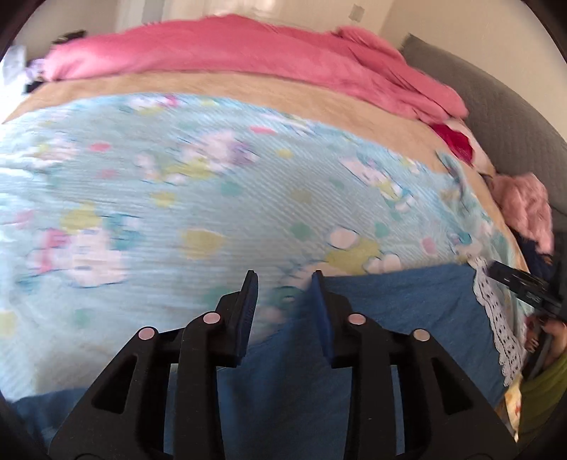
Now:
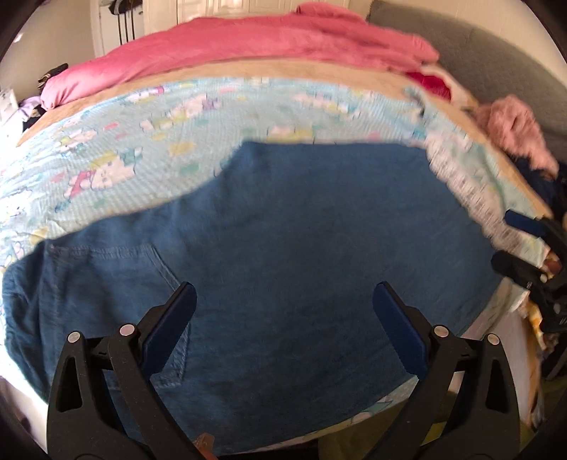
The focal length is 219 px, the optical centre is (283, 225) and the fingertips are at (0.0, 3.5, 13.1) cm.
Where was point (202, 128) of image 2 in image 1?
[233, 205]
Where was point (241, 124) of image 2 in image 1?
[289, 211]
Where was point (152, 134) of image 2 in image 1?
[153, 191]
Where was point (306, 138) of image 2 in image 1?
[373, 257]
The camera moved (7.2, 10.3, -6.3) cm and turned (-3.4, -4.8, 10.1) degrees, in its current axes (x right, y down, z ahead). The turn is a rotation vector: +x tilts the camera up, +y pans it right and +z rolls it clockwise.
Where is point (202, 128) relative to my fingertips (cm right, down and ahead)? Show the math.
Match in image 1: (233, 205)
Lens distortion: too large to triangulate
Depth by eye ≈ 25.0 cm
Right of the camera ≈ -10.4 cm
Down from the camera ≈ -12.6 cm
Offset = (right, down, depth) - fingertips = (-10.4, -12.6, 25.0) - (0.0, 3.5, 13.1) = (-10.4, -16.1, 11.9) cm
Would the fingertips close on that exact spot? no
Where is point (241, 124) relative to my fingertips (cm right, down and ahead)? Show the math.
Match in image 1: (289, 211)
Lens distortion: too large to triangulate
Depth by eye ≈ 25.9 cm
Right of the camera ≈ -5.4 cm
Down from the camera ≈ -13.3 cm
Offset = (right, down, depth) - fingertips = (-5.4, -13.3, 25.9) - (0.0, 3.5, 13.1) = (-5.4, -16.8, 12.8) cm
Would the fingertips close on that exact spot? no
